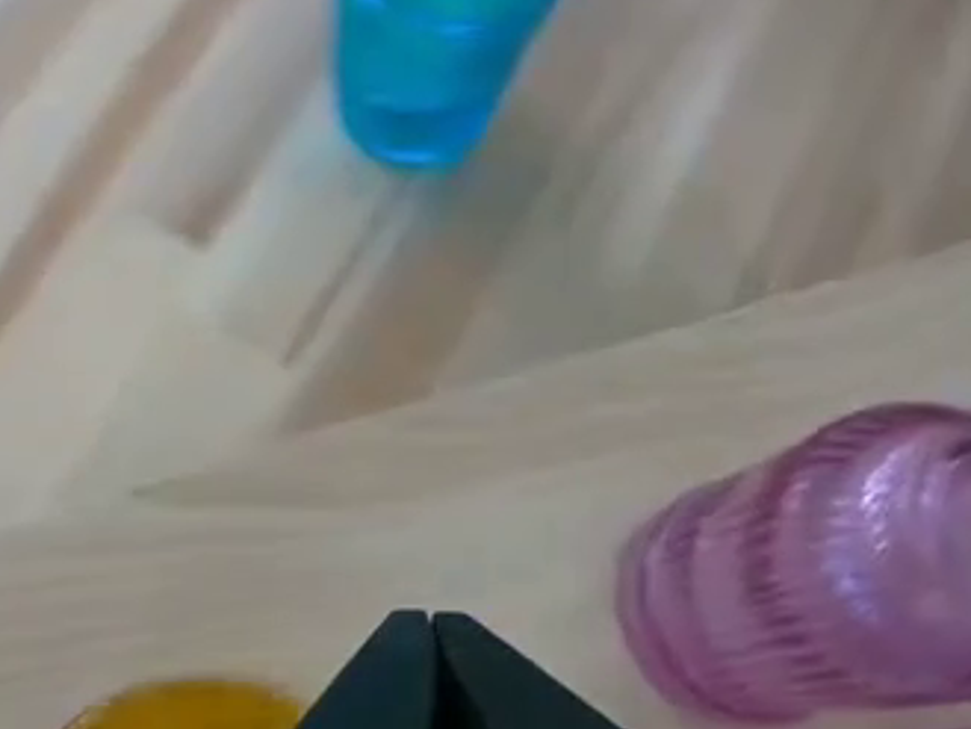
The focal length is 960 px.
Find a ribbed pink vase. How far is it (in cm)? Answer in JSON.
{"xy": [872, 574], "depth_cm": 17.7}
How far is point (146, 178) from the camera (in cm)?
33.6
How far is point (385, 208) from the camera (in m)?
0.343
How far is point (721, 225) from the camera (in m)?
0.355
